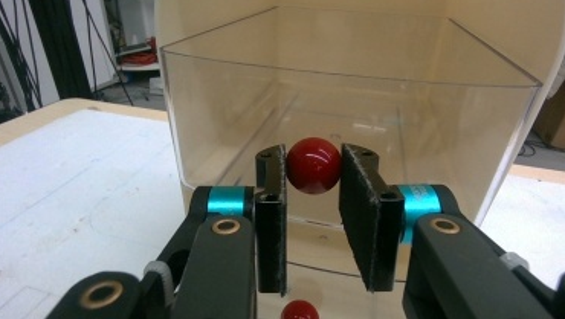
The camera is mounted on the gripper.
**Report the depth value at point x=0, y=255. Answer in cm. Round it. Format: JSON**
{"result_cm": 24}

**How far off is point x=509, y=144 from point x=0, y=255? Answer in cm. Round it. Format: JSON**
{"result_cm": 32}

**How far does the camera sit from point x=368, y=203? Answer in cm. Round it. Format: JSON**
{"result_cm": 8}

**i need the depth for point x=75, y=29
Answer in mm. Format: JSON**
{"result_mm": 1143}

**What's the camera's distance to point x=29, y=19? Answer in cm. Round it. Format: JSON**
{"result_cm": 105}

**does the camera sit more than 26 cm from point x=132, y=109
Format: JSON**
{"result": true}

